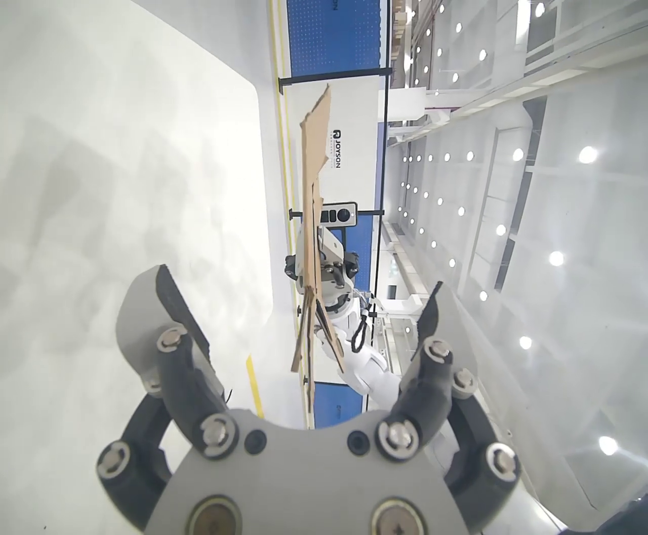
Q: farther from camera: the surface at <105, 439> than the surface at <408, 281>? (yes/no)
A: No.
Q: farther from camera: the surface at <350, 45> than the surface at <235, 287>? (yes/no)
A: Yes.
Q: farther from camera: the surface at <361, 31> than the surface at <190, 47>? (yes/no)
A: Yes.
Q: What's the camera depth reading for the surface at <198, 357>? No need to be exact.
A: 8 centimetres.
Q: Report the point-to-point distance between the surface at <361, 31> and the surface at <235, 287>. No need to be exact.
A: 306 centimetres.
